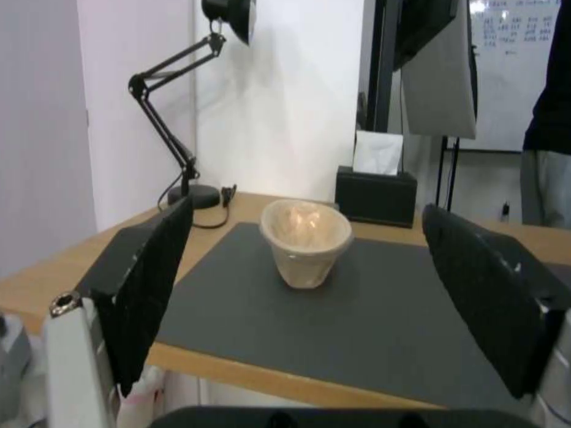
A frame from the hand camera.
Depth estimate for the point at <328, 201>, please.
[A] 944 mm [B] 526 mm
A
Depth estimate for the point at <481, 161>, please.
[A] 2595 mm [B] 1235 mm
A
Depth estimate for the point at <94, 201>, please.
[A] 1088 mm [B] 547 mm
A
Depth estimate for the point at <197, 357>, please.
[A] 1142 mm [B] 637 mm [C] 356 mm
C
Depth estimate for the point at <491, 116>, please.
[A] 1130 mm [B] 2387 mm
B
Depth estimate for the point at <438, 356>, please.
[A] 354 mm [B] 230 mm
A
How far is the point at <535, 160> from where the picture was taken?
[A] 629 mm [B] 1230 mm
B
